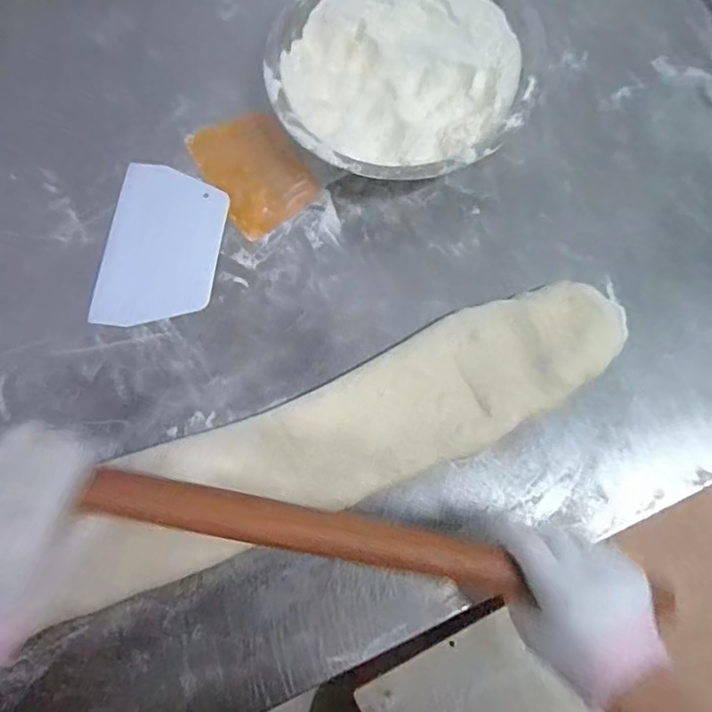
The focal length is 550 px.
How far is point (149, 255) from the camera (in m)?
0.593
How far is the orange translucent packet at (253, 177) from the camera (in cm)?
61.9
